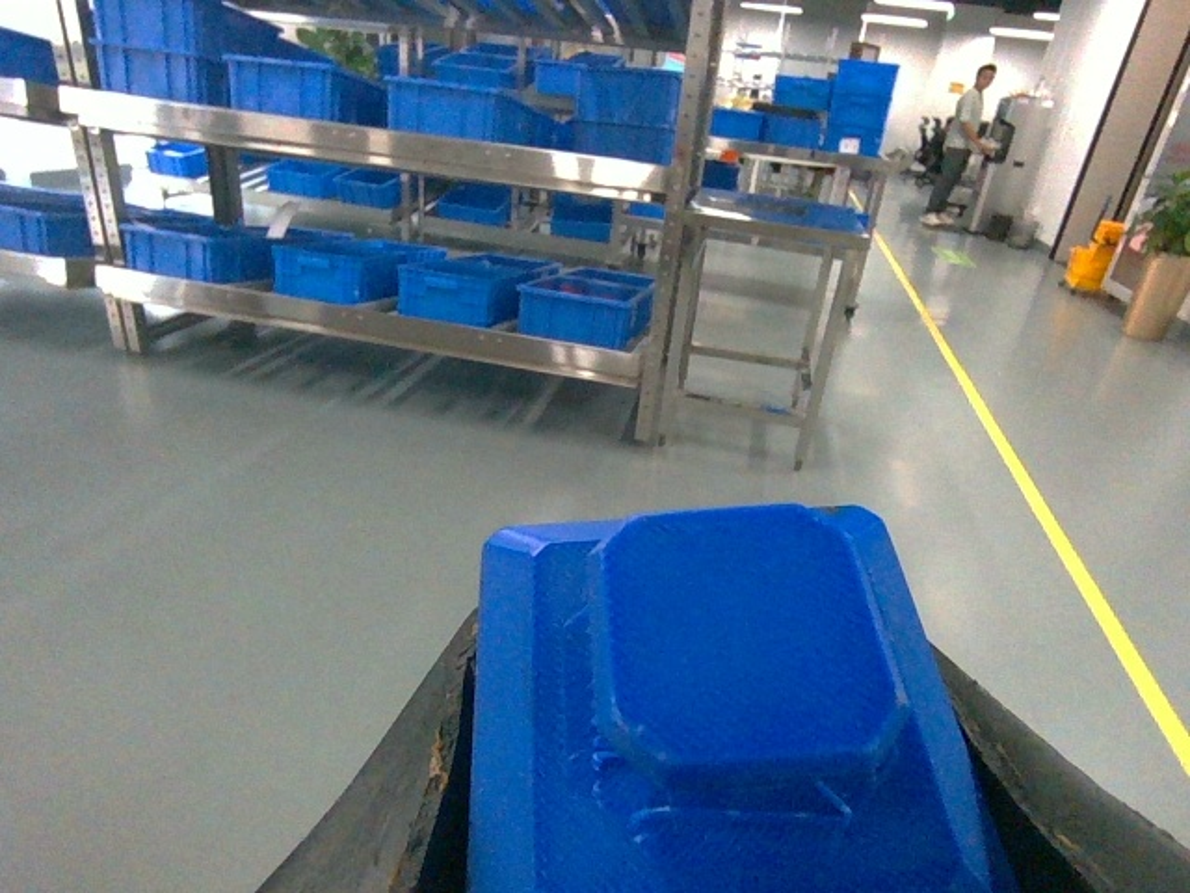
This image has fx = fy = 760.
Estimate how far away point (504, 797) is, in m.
0.065
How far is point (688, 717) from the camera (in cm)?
6.2
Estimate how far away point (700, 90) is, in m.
1.998
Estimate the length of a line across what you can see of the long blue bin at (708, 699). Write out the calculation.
Real size ~ 4.5 cm
Edges: (476, 699), (949, 699)
Size in the image = 949 - 476 = 473 px
